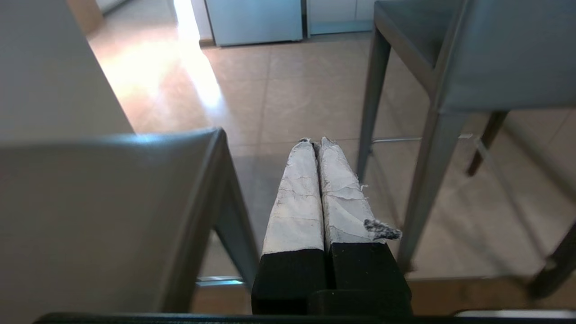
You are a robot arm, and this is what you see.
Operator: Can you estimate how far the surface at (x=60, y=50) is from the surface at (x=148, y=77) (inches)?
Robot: The distance is about 41.3 in.
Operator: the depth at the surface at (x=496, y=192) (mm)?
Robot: Depth: 975 mm.
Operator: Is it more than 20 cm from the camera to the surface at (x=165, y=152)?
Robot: yes
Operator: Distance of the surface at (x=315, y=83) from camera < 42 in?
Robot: no
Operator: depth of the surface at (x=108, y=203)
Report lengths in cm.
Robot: It's roughly 25.1 cm from the lens.
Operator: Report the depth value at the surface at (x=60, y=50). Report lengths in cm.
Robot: Approximately 85.4 cm.
